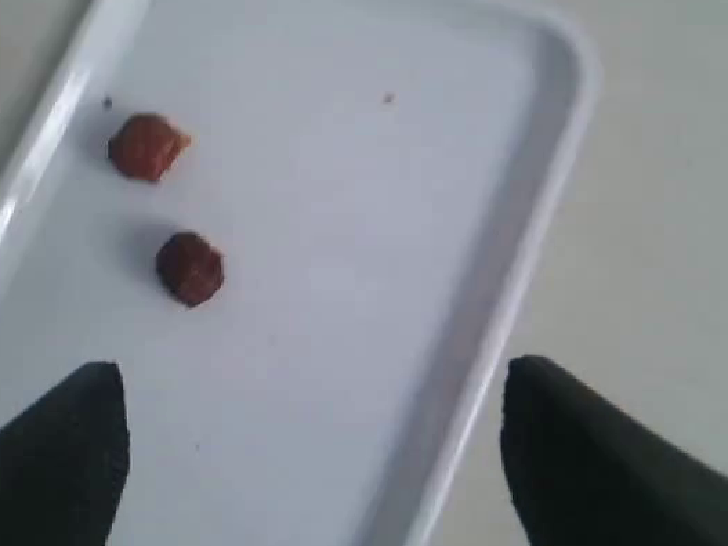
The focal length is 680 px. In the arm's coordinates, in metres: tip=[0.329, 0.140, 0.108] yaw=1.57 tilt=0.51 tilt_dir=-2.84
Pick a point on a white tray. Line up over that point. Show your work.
White tray: pixel (303, 405)
Going straight down, the gripper lands at: (363, 358)
Error right in the image ≈ -0.022 m
Error up in the image ≈ -0.016 m
Image right, in the arm's axes = (cos(yaw), sin(yaw)) = (cos(1.57), sin(1.57)) = (0.001, 1.000)
Image up, in the arm's axes = (-sin(yaw), cos(yaw)) = (-1.000, 0.001)
Move = error right × image right + error up × image up = -0.022 × (0.001, 1.000) + (-0.016) × (-1.000, 0.001) = (0.016, -0.022) m
Target = tip + move = (0.329, 0.140) + (0.016, -0.022) = (0.345, 0.118) m
Length of the move = √(0.016² + (-0.022)²) = 0.027 m
Lined up already (within 0.02 m)? 0.027 ≥ 0.02, so no
